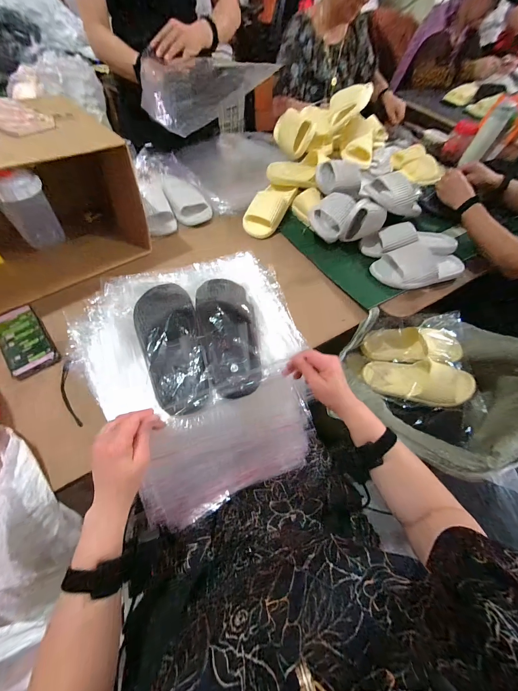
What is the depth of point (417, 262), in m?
0.677
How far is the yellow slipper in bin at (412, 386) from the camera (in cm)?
71.3
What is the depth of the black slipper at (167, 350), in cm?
47.4
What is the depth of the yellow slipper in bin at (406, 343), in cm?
75.1
